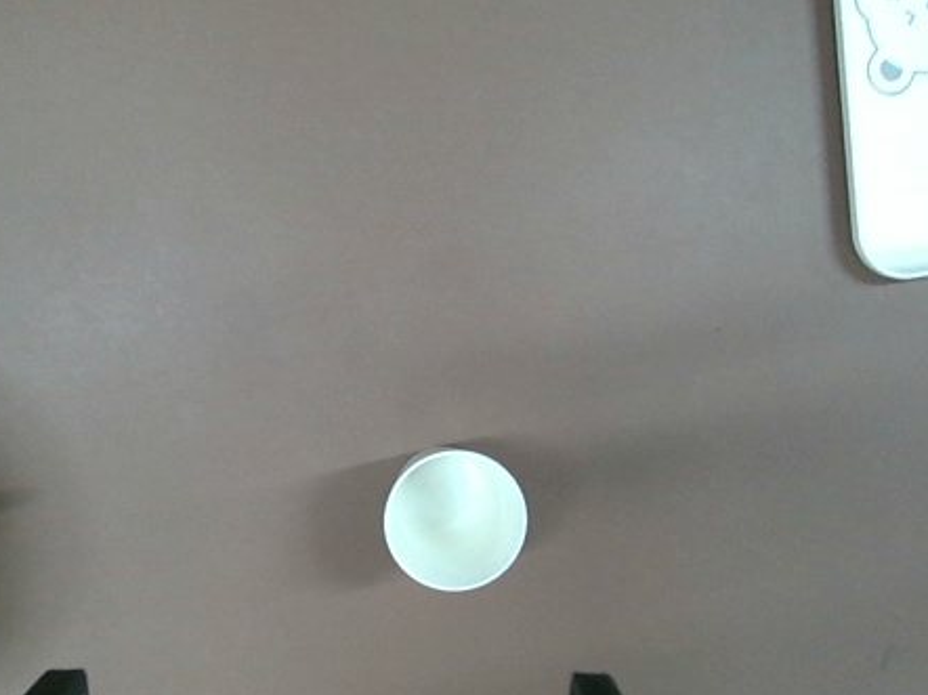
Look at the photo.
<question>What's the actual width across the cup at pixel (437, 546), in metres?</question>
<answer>0.08 metres or so.</answer>
